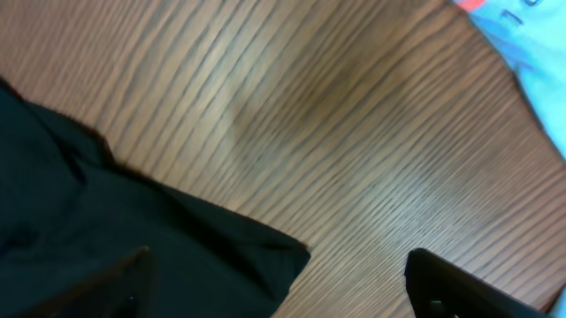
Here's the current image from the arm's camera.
Do you know how far the fingertips are from the black cloth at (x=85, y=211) (centimeters)?
20.0

Do you know how far the fingertips are from the fabric at (x=522, y=25) (centimeters)?
19.4

